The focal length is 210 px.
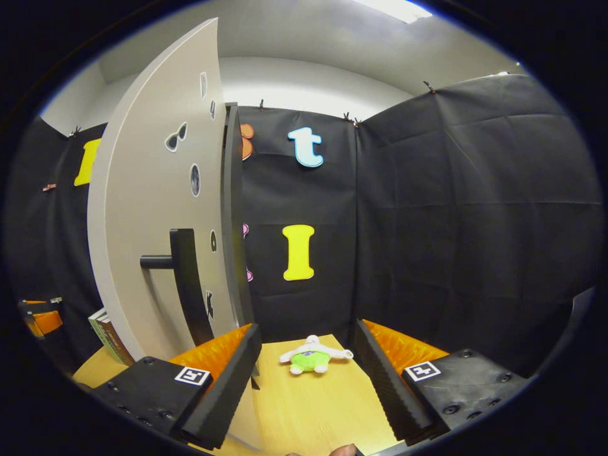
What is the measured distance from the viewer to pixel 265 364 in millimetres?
552

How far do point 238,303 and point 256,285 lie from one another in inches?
19.66

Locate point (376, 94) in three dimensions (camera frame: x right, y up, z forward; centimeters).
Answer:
(52.9, 111.1, 110.9)

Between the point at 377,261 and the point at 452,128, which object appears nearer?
the point at 452,128

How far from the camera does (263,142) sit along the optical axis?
0.84 m

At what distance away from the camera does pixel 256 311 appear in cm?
85.0

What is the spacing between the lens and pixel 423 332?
608mm

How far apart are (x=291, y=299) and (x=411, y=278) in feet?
1.82

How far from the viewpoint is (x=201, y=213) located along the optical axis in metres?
0.23

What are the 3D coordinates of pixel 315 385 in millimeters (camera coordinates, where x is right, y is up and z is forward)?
(35, -549, 444)

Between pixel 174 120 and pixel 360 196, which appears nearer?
pixel 174 120

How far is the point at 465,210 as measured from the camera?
0.51m

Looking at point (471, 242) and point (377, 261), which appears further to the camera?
point (377, 261)

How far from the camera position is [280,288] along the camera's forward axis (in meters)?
0.89

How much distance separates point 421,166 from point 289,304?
906mm

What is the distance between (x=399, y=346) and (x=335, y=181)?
950 mm

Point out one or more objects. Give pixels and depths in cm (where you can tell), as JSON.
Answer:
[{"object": "door", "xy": [156, 209]}, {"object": "small green-and-white plush toy", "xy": [311, 359], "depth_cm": 50.8}]

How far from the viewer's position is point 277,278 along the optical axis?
88.3 centimetres
